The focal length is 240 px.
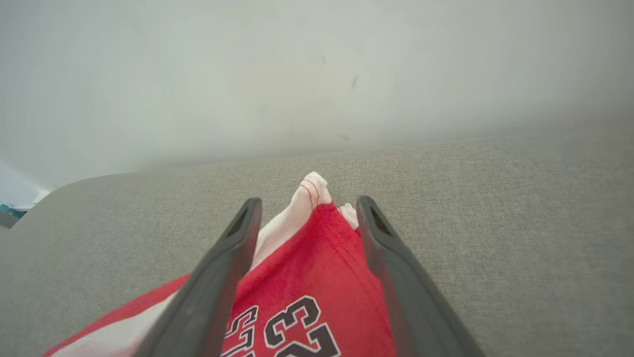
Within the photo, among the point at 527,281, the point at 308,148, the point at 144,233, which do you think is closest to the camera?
the point at 527,281

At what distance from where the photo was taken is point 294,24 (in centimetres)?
27.6

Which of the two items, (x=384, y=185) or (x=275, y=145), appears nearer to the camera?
(x=384, y=185)

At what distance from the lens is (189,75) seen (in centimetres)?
35.0

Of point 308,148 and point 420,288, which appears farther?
point 308,148

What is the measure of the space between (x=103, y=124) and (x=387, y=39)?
0.543 m

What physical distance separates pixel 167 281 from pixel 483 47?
38.4 centimetres

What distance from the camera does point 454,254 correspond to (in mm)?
127

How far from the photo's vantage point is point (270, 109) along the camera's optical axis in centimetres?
37.2

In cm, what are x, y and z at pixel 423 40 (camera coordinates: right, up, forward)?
(11.9, 17.3, 26.6)

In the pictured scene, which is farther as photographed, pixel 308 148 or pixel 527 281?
pixel 308 148

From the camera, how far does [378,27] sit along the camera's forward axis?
26.4 centimetres

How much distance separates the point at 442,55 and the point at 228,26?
0.841 ft

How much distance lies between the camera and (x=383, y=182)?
177 millimetres

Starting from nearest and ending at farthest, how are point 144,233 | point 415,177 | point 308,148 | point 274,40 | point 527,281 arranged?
point 527,281, point 415,177, point 144,233, point 274,40, point 308,148

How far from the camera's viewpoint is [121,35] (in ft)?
1.047

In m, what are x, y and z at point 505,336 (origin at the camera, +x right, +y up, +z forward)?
(0.080, -0.059, 0.098)

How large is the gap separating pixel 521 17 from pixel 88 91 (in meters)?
0.632

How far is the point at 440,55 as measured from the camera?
0.899 ft

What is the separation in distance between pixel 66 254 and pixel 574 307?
1.450 feet

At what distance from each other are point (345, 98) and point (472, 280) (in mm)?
286

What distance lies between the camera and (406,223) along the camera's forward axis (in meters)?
0.148

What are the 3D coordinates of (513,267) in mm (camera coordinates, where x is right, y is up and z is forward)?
(95, -35, 113)
